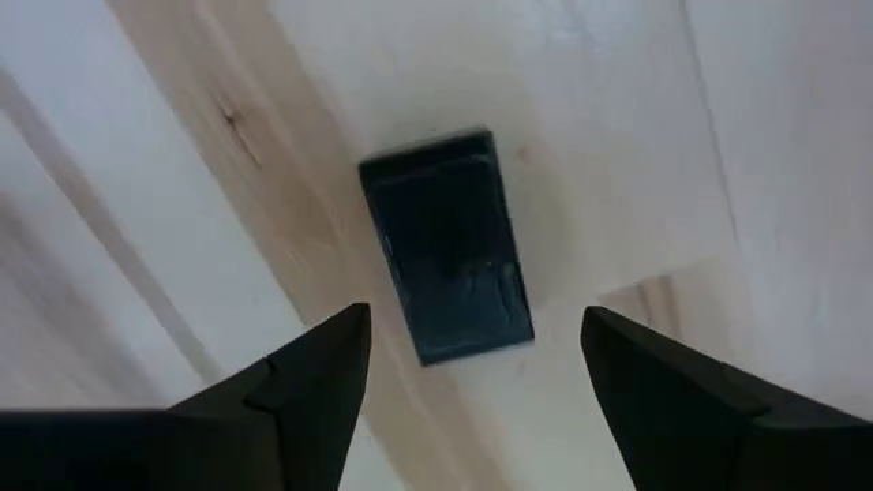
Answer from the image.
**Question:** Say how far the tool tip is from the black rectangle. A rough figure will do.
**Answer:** The black rectangle is located 0.02 metres from the end effector's fingertips.

